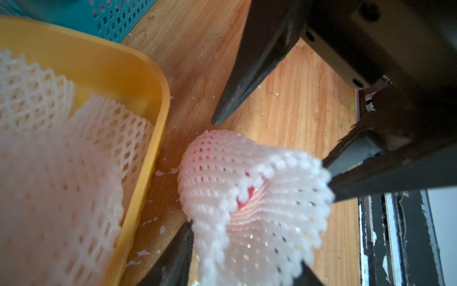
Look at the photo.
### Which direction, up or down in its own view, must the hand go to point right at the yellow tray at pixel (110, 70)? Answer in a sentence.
To point right at the yellow tray, the image-frame shift for the gripper is up.

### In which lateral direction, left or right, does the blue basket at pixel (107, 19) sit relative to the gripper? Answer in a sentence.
The lateral correction needed for the blue basket is to the left.

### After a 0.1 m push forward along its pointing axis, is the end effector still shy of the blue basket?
Yep.

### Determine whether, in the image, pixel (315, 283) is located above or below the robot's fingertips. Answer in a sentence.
In the image, pixel (315, 283) is below the robot's fingertips.

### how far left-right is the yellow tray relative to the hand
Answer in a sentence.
Measured left/right from the fingertips, the yellow tray sits 0.118 m to the left.

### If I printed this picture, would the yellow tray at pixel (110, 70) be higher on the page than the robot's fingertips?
Yep.

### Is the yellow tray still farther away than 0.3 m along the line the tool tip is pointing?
Nope.

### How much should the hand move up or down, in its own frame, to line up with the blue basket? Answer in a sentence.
Measured in the wrist cam image, the blue basket's vertical distance from the end effector's aim line is 0.116 m up.

